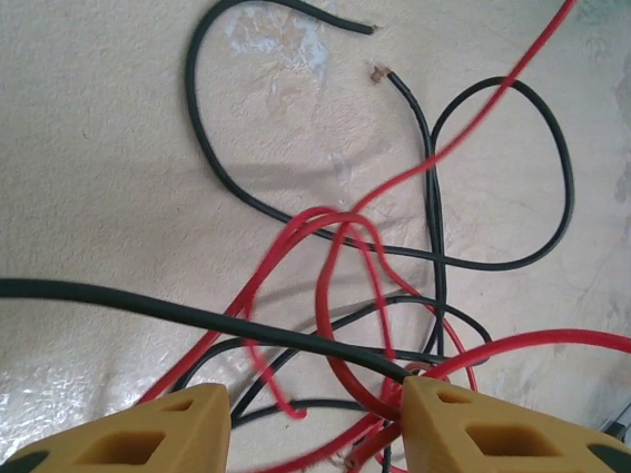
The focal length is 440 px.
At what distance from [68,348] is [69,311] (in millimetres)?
10

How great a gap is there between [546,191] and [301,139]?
0.213 meters

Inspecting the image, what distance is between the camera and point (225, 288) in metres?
0.142

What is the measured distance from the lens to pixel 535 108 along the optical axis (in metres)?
0.269

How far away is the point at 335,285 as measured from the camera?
174mm

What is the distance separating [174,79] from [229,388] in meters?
0.100

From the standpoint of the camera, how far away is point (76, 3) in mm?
105

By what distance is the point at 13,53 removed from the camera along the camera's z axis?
99 millimetres

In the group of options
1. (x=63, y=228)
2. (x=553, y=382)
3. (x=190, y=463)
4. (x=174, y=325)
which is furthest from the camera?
(x=553, y=382)

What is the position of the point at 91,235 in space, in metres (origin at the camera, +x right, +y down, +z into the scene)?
(-0.059, 0.000, 0.113)

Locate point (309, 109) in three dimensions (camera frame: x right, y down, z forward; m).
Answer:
(-0.002, -0.046, 0.156)

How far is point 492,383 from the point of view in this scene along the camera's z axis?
27.4 centimetres

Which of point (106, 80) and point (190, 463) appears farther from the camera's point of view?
point (106, 80)

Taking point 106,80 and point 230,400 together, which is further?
point 230,400

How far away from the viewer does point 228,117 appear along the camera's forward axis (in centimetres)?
13.6

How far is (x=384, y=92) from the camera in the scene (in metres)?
0.181

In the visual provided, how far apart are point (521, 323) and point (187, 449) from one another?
274 millimetres
